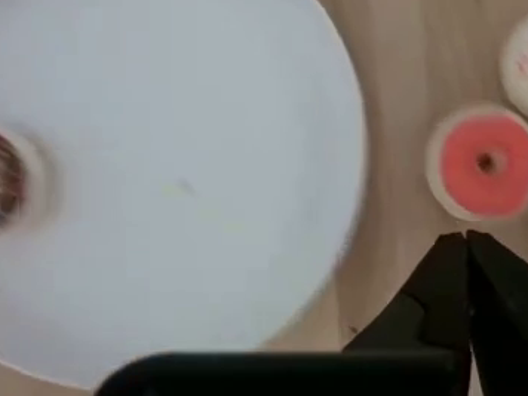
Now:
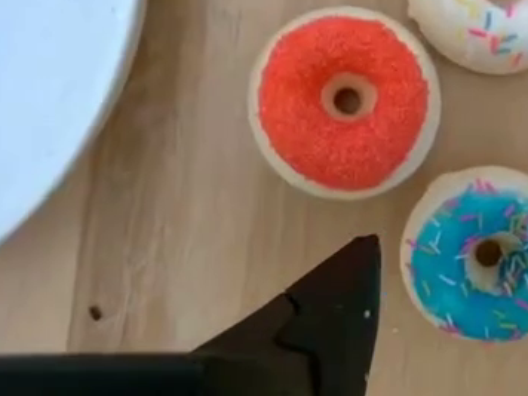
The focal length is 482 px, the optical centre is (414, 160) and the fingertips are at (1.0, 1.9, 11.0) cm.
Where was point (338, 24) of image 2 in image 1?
[476, 122]
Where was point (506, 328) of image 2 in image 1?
out of view
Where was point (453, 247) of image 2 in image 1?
out of view
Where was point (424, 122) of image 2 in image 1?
out of view
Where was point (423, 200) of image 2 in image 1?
out of view
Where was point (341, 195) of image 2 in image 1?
[496, 218]
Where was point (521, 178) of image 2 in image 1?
out of view
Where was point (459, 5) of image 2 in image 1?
out of view
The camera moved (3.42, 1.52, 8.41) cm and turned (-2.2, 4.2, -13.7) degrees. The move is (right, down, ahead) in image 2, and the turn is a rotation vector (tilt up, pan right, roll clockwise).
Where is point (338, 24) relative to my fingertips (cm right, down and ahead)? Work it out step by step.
Same point in image 1: (476, 122)
Lens distortion: small
Corrected for the turn = (476, 122) rotated by (2.2, -4.2, 13.7) degrees = (450, 115)
Parallax in x = 450 - 338 = 112 px
Pixels from centre = 450 - 414 = 36 px
Depth = (focal length · move right - pixels from centre · move ahead) / parallax = (482 · 3.42 - 36 · 8.41) / 112 = (1648.44 - 302.76) / 112 = 1345.68 / 112 = 12.0 cm
Right of the camera = (x - centre x) · depth / focal length = (338 - 414) · 12.0 / 482 = -1.9 cm
Down from the camera = (y - centre y) · depth / focal length = (24 - 160) · 12.0 / 482 = -3.4 cm
Offset = (right, down, depth) - fingertips = (-1.9, -3.4, 12.0) - (1.0, 1.9, 11.0) = (-2.9, -5.3, 1.0) cm
Would closing now pinch that exact spot? no
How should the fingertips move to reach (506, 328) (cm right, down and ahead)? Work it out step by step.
Same point in image 1: out of view, so can't triangulate
Estimated depth ≈ 13.4 cm
Right of the camera = (x - centre x) · depth / focal length = (506 - 414) · 13.4 / 482 = 2.6 cm
Down from the camera = (y - centre y) · depth / focal length = (328 - 160) · 13.4 / 482 = 4.7 cm
Offset = (right, down, depth) - fingertips = (2.6, 4.7, 13.4) - (1.0, 1.9, 11.0) = (1.6, 2.8, 2.4) cm
Would closing now pinch that exact spot? no
